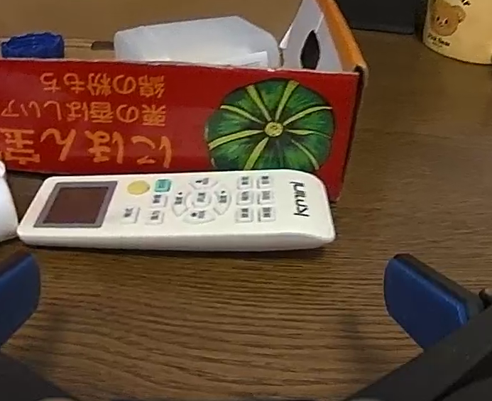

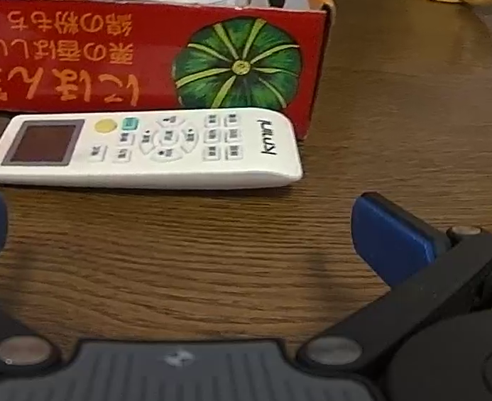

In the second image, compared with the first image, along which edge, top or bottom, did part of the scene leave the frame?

top

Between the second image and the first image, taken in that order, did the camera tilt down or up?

up

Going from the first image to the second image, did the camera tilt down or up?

down

